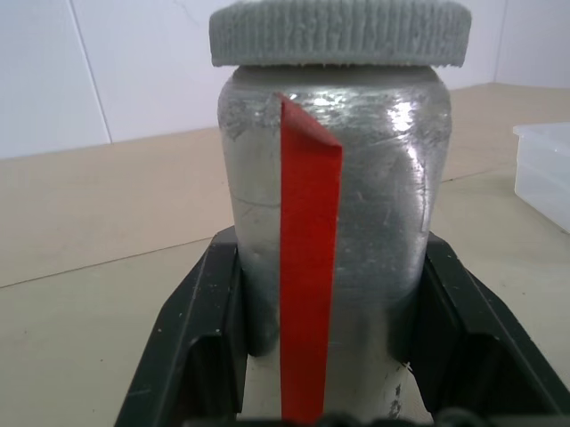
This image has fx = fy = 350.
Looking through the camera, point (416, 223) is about 6 centimeters away.
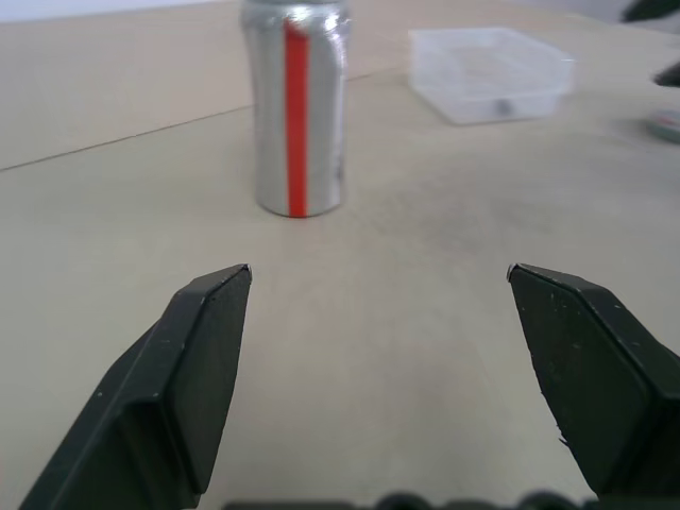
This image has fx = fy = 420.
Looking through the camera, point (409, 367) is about 16 centimeters away.
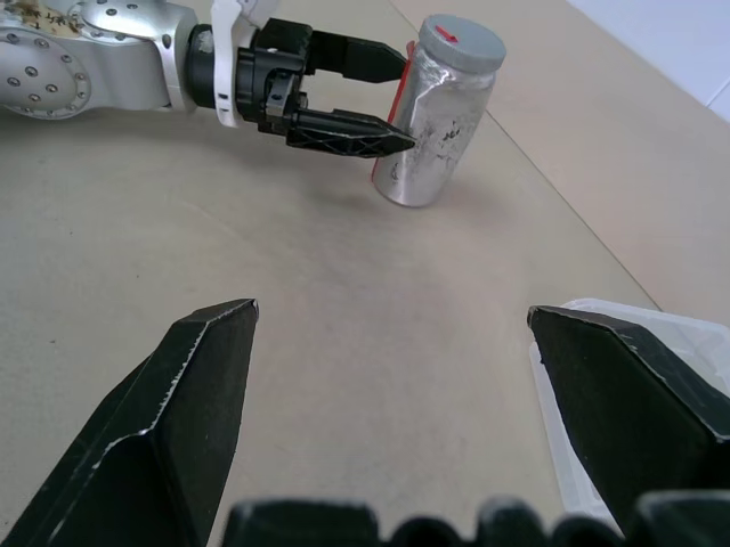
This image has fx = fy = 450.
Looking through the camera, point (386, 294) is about 29 centimeters away.
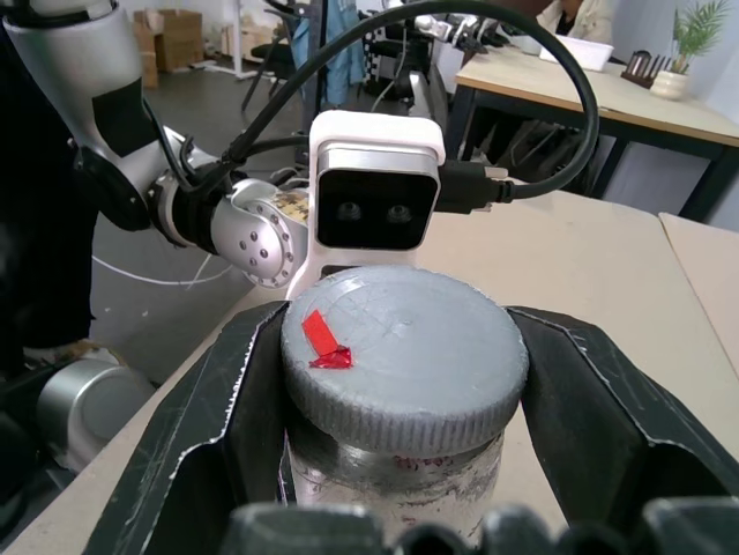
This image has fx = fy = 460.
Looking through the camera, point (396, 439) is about 7 centimeters away.
